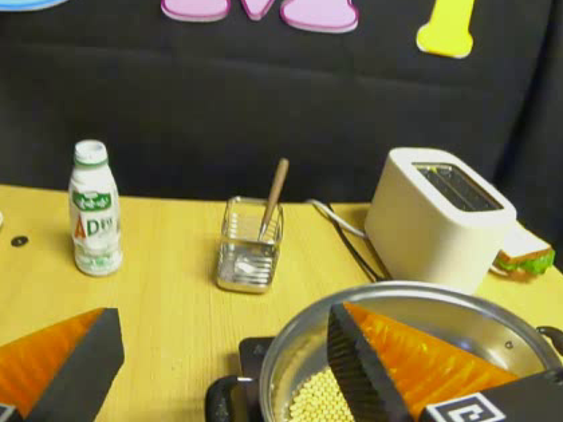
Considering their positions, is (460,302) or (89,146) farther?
(89,146)

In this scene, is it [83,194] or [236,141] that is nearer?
[83,194]

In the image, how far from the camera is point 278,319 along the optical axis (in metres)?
0.531

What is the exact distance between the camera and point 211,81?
2.365 ft

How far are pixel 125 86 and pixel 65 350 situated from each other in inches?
26.50

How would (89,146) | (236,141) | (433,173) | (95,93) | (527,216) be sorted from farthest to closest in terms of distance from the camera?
(527,216), (236,141), (95,93), (433,173), (89,146)

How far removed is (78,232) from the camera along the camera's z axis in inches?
19.54

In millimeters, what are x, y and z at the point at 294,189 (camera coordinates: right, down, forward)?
(27, -51, 912)

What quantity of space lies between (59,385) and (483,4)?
0.994 m

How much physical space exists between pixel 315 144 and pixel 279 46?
24.1 cm

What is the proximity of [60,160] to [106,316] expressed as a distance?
0.702 metres

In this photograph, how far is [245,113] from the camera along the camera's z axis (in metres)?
0.778

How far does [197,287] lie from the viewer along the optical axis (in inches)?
22.12

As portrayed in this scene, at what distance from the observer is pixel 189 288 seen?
55.7cm

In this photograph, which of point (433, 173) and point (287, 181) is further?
point (287, 181)

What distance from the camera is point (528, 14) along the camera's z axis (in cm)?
80.3

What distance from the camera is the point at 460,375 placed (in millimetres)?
107

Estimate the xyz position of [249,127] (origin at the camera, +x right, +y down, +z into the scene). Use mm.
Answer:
(-59, -178, 798)

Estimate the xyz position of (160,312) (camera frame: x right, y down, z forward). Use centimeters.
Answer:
(-14.4, 15.0, 51.0)

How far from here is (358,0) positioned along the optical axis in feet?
2.270

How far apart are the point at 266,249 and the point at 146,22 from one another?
465 millimetres

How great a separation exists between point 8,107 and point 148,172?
30.5 centimetres

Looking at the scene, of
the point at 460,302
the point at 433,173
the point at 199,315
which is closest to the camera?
the point at 460,302
